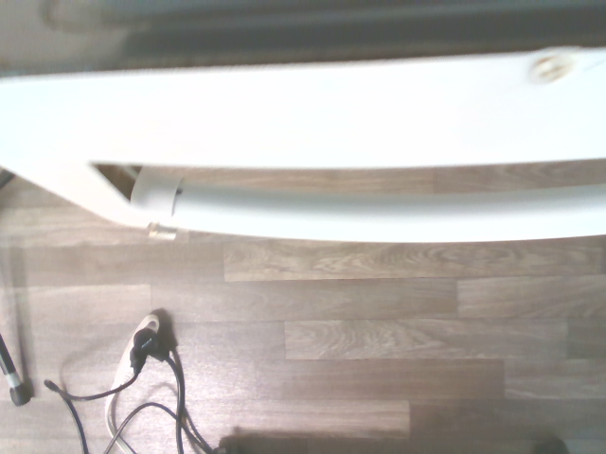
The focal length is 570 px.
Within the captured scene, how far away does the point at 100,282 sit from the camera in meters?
0.968

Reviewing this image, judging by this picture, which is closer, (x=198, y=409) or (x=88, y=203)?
(x=88, y=203)

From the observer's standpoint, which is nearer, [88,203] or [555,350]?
[88,203]

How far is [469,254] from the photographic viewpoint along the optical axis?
90.9 cm

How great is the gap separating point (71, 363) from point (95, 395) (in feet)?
0.227

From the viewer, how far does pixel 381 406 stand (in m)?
0.945

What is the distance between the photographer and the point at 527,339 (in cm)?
91.3

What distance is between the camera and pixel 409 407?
941mm

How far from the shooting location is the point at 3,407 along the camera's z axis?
1.009 m

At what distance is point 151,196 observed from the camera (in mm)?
282

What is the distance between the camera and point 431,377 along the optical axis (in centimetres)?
93.4

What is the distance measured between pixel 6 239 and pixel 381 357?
0.656 metres

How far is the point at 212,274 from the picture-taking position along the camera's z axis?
3.120 ft

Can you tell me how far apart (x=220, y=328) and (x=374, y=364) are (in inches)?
10.29

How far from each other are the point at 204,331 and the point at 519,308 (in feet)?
1.673

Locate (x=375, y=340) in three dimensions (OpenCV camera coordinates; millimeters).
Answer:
(116, 195, 937)

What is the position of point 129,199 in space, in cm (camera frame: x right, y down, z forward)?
(-8.4, -1.1, 27.8)

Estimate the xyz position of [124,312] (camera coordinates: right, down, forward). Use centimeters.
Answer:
(-30.2, 15.3, 96.9)

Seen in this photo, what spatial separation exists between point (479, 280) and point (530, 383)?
0.184 meters

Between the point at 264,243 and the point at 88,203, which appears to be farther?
the point at 264,243

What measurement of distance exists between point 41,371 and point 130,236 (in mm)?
285
